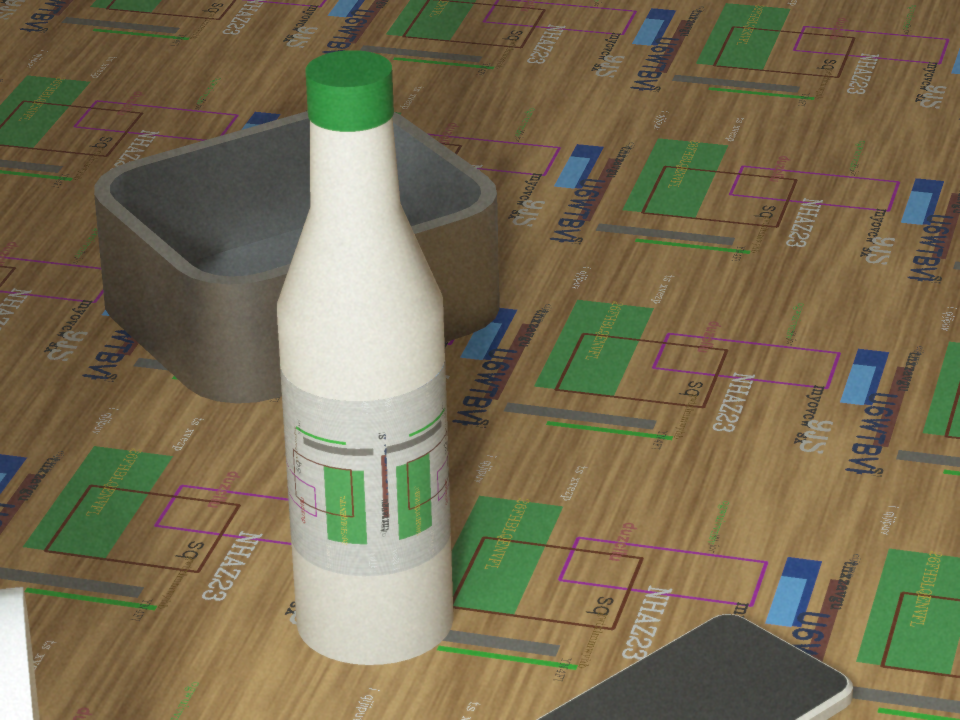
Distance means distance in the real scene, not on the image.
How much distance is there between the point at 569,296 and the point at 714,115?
0.648 ft

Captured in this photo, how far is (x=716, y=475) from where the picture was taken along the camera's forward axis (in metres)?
1.299

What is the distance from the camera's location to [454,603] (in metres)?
1.225

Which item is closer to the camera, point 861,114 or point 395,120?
point 395,120

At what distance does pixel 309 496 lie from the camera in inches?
45.78

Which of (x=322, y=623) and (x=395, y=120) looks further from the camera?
(x=395, y=120)

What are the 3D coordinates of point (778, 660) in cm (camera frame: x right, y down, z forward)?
(11.0, 11.1, 117.4)

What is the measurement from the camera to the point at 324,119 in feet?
3.598

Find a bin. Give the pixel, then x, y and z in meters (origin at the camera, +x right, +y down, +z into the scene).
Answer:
(258,229), at (-0.102, -0.060, 1.475)

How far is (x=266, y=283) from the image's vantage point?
133.2 centimetres

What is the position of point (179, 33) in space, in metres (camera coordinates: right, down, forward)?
(-0.159, -0.173, 1.688)

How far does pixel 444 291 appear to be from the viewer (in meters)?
1.386

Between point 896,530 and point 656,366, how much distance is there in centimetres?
15.9

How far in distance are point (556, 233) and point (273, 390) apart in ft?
0.624

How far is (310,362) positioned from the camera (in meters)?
1.131

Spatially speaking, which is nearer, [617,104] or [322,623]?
[322,623]

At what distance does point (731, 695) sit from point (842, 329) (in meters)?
0.287

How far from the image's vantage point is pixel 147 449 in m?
1.327
